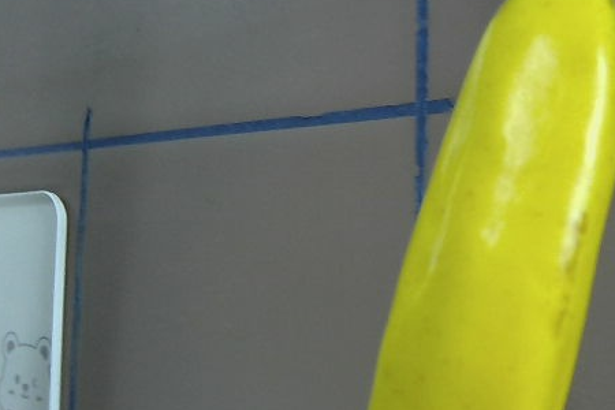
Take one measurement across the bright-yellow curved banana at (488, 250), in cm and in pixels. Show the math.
Real span ≈ 3.6 cm
Endpoints: (412, 233), (593, 275)
Apparent span = sqrt((593 - 412)^2 + (275 - 233)^2) = 186 px
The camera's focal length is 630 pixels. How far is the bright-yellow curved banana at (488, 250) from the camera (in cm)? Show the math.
Depth = focal length * real span / apparent span = 630 * 3.6 / 186 = 12.2 cm
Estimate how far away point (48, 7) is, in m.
0.72
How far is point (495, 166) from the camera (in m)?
0.12
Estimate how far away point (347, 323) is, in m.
0.47
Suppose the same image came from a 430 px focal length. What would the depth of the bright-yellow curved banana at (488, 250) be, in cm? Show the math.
Depth = focal length * real span / apparent span = 430 * 3.6 / 186 = 8.3 cm
